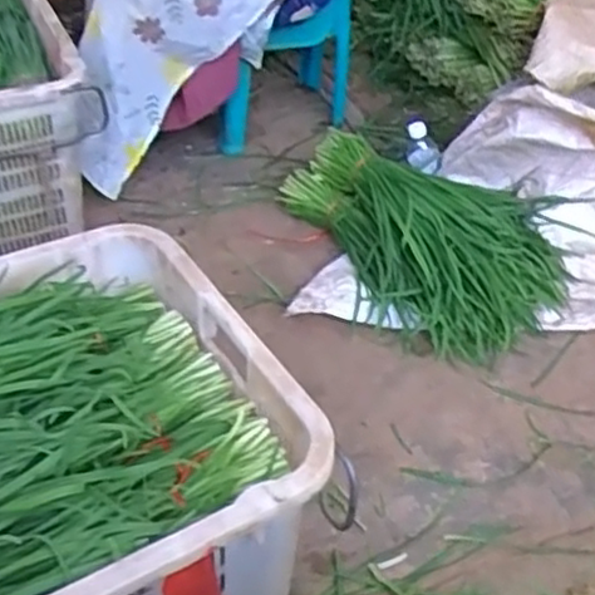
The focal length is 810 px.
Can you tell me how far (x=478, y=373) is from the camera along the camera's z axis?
137.3 cm

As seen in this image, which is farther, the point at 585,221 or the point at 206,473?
the point at 585,221

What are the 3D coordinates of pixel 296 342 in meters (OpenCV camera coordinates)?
(-0.001, 0.076, 1.387)

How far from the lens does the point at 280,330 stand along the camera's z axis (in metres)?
1.397

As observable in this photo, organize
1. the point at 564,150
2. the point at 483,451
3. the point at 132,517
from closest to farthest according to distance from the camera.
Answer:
1. the point at 132,517
2. the point at 483,451
3. the point at 564,150

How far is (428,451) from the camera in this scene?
4.075ft

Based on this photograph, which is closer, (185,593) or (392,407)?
(185,593)

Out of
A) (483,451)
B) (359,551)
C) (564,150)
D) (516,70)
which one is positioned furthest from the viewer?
(516,70)

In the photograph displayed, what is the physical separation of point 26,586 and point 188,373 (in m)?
0.317

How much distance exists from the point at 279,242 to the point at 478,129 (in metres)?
0.433

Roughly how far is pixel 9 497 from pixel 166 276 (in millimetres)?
353

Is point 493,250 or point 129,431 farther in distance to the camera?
point 493,250

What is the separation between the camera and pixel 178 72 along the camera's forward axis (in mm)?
1546

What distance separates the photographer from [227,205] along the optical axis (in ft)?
5.335

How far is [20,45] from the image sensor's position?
1437 millimetres

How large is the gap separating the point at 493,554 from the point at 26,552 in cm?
65.7

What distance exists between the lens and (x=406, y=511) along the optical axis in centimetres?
115.0

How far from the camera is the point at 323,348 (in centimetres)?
138.2

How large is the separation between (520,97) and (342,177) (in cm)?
36.3

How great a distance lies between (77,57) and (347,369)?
673mm

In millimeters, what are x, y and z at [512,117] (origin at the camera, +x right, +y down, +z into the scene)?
(381, -319, 1435)

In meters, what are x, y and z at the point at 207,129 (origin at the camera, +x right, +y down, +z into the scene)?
(-0.192, -0.358, 1.735)

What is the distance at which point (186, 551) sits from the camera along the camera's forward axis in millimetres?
679
